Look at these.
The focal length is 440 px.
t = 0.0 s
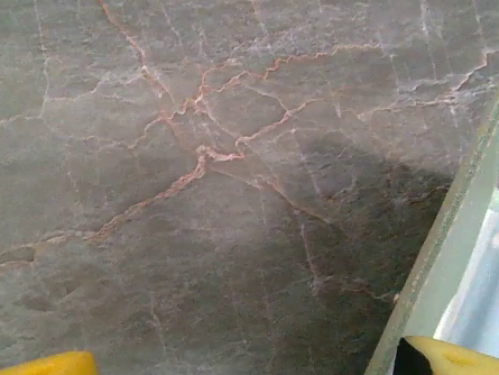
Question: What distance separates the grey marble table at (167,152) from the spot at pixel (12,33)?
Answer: 2.1 inches

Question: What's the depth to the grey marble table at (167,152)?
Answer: 5.1 inches

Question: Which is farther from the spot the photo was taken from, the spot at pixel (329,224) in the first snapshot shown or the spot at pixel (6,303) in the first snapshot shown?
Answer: the spot at pixel (329,224) in the first snapshot shown

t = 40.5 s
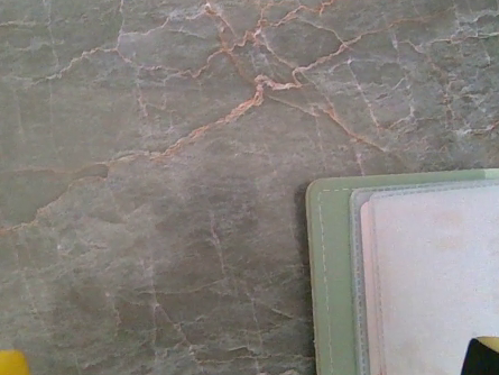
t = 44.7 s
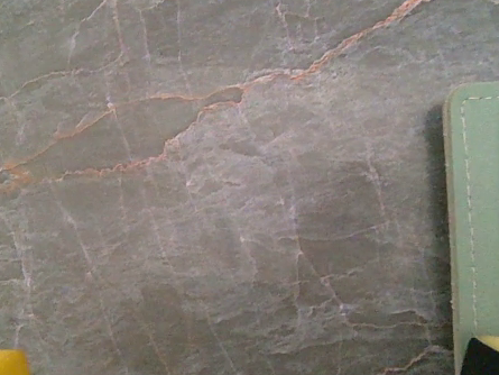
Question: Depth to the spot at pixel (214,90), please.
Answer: 4.6 inches

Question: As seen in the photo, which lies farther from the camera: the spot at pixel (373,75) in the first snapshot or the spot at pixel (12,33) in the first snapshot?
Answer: the spot at pixel (373,75) in the first snapshot

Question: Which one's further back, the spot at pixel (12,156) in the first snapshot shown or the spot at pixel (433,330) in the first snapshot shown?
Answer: the spot at pixel (433,330) in the first snapshot shown

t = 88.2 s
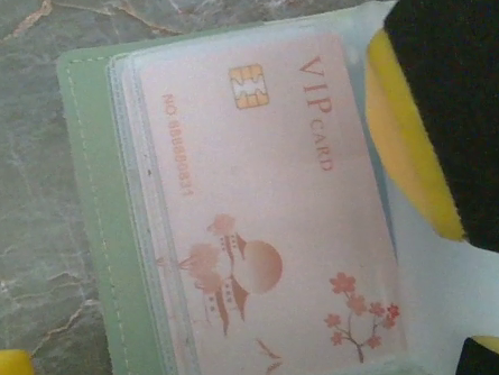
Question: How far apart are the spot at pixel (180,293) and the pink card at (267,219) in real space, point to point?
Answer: 1.1 inches

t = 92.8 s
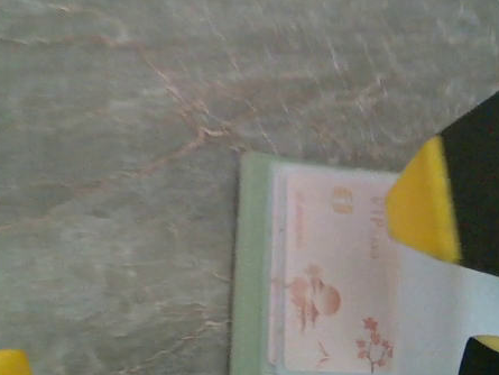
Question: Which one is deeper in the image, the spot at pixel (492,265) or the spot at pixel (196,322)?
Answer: the spot at pixel (196,322)

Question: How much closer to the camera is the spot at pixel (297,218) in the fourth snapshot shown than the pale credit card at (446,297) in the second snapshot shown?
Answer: 0.8 inches

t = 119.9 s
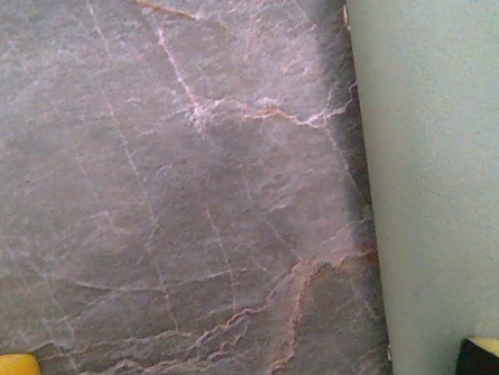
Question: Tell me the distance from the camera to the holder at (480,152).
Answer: 3.3 inches

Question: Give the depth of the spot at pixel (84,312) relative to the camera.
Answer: 3.6 inches

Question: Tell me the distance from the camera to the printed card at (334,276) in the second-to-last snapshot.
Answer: 7.6 inches

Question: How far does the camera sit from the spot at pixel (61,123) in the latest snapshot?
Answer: 3.5 inches

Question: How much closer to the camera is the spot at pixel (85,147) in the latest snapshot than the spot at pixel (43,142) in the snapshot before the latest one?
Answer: 4.3 inches

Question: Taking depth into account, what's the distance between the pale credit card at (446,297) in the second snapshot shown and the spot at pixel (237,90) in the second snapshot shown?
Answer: 3.5 inches

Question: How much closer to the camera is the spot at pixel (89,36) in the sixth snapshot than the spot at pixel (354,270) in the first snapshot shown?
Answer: 2.1 inches

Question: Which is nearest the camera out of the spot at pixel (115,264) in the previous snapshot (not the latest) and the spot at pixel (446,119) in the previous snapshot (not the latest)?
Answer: the spot at pixel (115,264) in the previous snapshot (not the latest)

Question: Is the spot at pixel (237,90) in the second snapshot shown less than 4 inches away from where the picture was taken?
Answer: no

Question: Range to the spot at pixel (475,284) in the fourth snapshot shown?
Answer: 4.1 inches

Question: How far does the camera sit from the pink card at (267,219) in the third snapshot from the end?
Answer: 4.4 inches

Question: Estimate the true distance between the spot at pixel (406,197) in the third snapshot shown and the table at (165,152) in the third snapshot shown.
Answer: 2.5 inches

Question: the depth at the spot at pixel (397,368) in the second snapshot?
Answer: 5.1 inches

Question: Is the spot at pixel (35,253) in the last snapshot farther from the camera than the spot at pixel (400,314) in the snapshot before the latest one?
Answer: no

